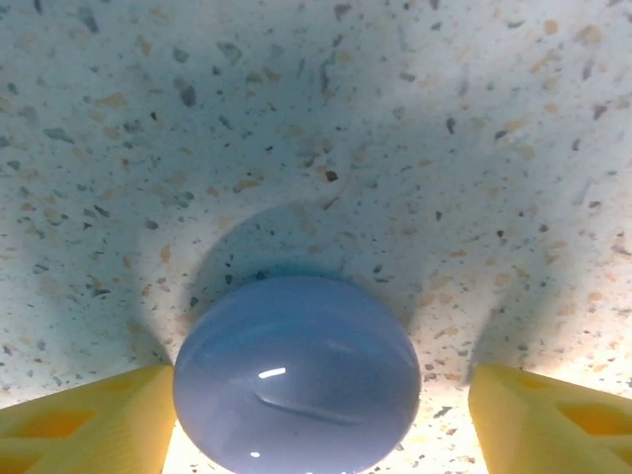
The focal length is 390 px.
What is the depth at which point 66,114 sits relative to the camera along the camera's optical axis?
63 mm

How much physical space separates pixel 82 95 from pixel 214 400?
2.29 inches

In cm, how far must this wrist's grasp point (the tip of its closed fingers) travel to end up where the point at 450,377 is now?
3.1

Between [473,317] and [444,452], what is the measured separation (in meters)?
0.050

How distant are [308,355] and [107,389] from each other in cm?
4.3

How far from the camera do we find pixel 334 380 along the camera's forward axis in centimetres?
7.1

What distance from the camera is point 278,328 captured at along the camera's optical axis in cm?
6.9

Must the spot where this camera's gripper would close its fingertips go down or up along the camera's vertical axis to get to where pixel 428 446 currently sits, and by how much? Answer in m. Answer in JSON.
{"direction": "down", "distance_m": 0.023}

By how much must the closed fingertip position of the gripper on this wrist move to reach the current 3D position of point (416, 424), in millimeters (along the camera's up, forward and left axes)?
(-14, 10, -25)

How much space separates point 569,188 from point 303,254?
0.051m

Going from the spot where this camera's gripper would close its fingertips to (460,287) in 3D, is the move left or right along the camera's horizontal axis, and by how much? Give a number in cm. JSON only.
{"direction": "right", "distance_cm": 2.9}

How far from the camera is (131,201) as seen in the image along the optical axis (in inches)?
2.78

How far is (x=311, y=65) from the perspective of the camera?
0.060 metres

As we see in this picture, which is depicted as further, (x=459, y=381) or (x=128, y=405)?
(x=459, y=381)

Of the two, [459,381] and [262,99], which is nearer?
[262,99]

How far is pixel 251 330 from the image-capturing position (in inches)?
2.74

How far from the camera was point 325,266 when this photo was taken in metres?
0.078

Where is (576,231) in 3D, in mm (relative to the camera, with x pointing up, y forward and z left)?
(2, 75, -51)

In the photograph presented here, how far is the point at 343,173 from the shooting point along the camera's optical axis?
0.069 m

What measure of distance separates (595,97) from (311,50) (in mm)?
47

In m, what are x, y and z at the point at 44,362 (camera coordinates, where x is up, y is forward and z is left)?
(-0.029, 0.090, 0.064)

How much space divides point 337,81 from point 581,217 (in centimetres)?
5.4

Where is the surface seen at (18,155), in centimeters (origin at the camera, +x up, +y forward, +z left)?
(1.5, 6.6, 5.2)

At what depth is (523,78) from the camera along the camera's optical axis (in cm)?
6.2

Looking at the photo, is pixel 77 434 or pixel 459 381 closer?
pixel 77 434
